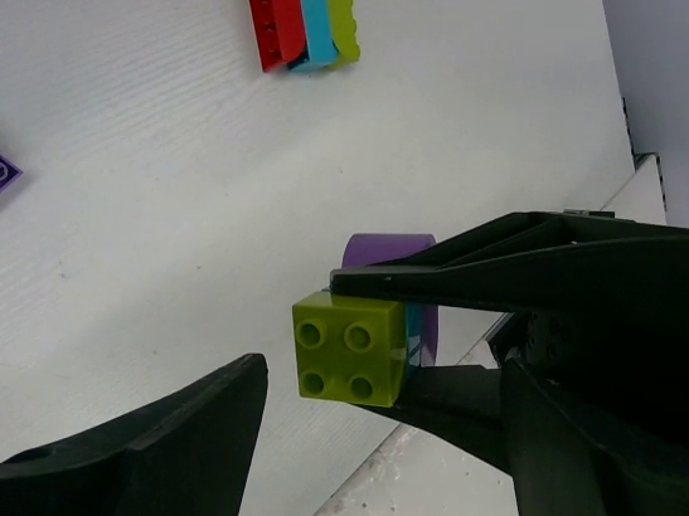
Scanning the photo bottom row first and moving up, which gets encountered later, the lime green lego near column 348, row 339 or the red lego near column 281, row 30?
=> the red lego
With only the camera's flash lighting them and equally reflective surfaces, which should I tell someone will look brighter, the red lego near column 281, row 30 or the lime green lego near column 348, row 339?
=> the lime green lego
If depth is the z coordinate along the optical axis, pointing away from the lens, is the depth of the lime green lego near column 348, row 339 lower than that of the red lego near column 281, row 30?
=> yes
